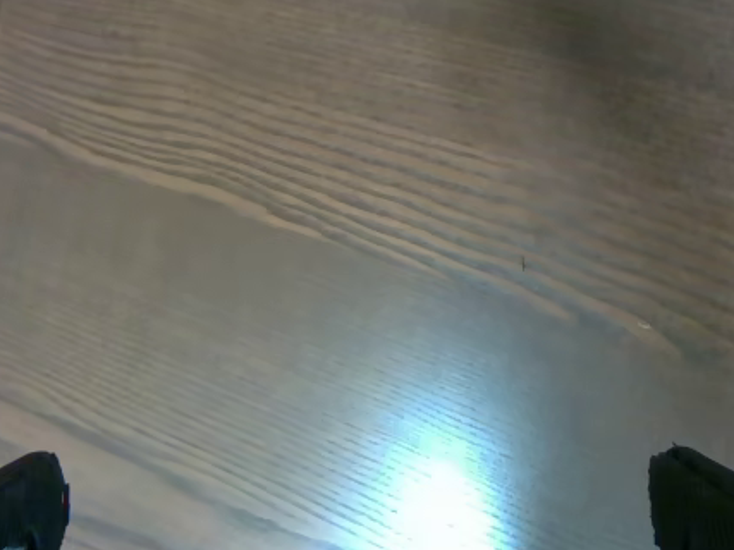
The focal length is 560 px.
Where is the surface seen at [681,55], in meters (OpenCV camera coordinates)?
(0.176, -0.123, 0.306)

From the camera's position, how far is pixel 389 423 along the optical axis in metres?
0.35

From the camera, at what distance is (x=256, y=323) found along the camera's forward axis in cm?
37.1

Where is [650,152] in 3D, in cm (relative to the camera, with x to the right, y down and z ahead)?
(16.0, -6.9, 31.1)

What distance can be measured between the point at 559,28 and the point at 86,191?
33.4cm

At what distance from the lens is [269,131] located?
368 mm

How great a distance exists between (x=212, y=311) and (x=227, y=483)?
0.384ft

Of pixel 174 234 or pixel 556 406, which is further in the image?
pixel 174 234

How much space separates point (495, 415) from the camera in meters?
0.33

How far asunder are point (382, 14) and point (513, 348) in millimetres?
221

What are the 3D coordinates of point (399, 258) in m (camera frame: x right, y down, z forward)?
(0.020, -0.010, 0.347)

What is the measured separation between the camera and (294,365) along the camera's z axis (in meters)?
0.36

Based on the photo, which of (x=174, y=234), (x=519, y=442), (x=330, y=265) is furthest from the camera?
(x=174, y=234)

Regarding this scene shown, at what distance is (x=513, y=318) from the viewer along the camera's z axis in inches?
13.02

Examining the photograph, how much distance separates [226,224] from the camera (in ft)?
1.23

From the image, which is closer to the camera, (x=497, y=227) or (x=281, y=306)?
(x=497, y=227)

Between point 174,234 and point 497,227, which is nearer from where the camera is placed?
point 497,227

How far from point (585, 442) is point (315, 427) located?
0.544ft

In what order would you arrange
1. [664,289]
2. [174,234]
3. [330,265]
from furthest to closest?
[174,234], [330,265], [664,289]

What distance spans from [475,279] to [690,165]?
0.14 meters

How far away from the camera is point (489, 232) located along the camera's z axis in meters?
0.33

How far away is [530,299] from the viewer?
328 millimetres

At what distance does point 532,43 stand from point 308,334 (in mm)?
224
